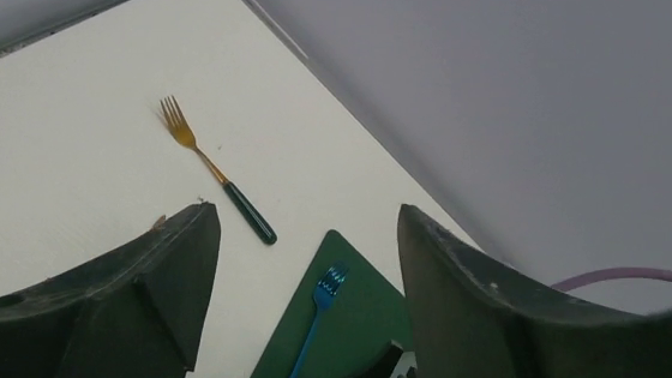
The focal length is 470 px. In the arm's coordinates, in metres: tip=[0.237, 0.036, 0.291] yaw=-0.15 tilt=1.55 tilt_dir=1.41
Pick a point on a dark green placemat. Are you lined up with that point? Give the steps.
Dark green placemat: at (366, 317)
Going straight down, the gripper lands at: (63, 374)
Gap right in the picture ≈ 0.301 m
Gap up in the picture ≈ 0.110 m
Picture right, in the arm's axes = (cos(yaw), sin(yaw)) = (cos(-0.15), sin(-0.15)) = (0.989, -0.149)
Picture up, in the arm's axes = (-sin(yaw), cos(yaw)) = (0.149, 0.989)
Move = gap right × picture right + gap up × picture up = 0.301 × (0.989, -0.149) + 0.110 × (0.149, 0.989) = (0.314, 0.064) m
Goal = tip + move = (0.237, 0.036) + (0.314, 0.064) = (0.551, 0.100) m
Distance to move = √(0.314² + 0.064²) = 0.320 m
Lined up (within 0.02 m)? 0.320 ≥ 0.02, so no
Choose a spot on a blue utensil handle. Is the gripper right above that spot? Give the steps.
Blue utensil handle: at (310, 337)
Going straight down, the gripper lands at: (63, 374)
Gap right in the picture ≈ 0.217 m
Gap up in the picture ≈ 0.069 m
Picture right, in the arm's axes = (cos(yaw), sin(yaw)) = (cos(-0.15), sin(-0.15)) = (0.989, -0.149)
Picture up, in the arm's axes = (-sin(yaw), cos(yaw)) = (0.149, 0.989)
Move = gap right × picture right + gap up × picture up = 0.217 × (0.989, -0.149) + 0.069 × (0.149, 0.989) = (0.225, 0.036) m
Goal = tip + move = (0.237, 0.036) + (0.225, 0.036) = (0.462, 0.072) m
Distance to move = √(0.225² + 0.036²) = 0.228 m
Lined up (within 0.02 m)? 0.228 ≥ 0.02, so no
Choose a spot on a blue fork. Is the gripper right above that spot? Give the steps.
Blue fork: at (325, 289)
Going straight down, the gripper lands at: (63, 374)
Gap right in the picture ≈ 0.234 m
Gap up in the picture ≈ 0.123 m
Picture right, in the arm's axes = (cos(yaw), sin(yaw)) = (cos(-0.15), sin(-0.15)) = (0.989, -0.149)
Picture up, in the arm's axes = (-sin(yaw), cos(yaw)) = (0.149, 0.989)
Move = gap right × picture right + gap up × picture up = 0.234 × (0.989, -0.149) + 0.123 × (0.149, 0.989) = (0.250, 0.087) m
Goal = tip + move = (0.237, 0.036) + (0.250, 0.087) = (0.487, 0.123) m
Distance to move = √(0.250² + 0.087²) = 0.265 m
Lined up (within 0.02 m)? 0.265 ≥ 0.02, so no
